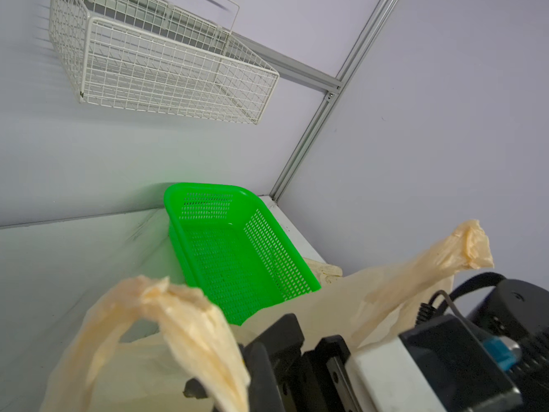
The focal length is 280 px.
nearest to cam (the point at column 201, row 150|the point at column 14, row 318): The point at column 14, row 318
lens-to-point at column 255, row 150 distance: 32 inches
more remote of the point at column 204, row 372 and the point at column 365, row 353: The point at column 365, row 353
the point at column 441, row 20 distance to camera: 27 inches
